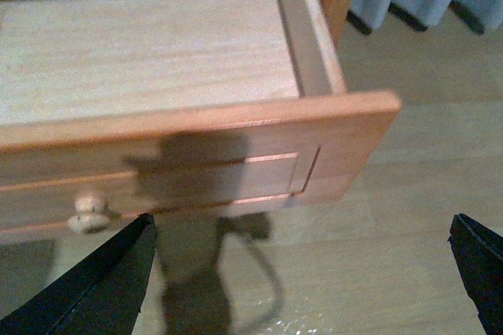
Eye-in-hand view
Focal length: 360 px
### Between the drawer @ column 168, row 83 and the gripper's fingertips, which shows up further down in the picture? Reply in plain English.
The gripper's fingertips are further down in the picture.

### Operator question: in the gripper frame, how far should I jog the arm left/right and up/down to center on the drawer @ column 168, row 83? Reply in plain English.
Aligning the claw with the drawer @ column 168, row 83 in the gripper's own frame takes 10.1 cm to the left and 4.4 cm down.

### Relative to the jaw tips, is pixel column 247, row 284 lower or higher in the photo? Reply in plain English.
Pixel column 247, row 284 is lower in the photo.

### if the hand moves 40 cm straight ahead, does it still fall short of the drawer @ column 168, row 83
no

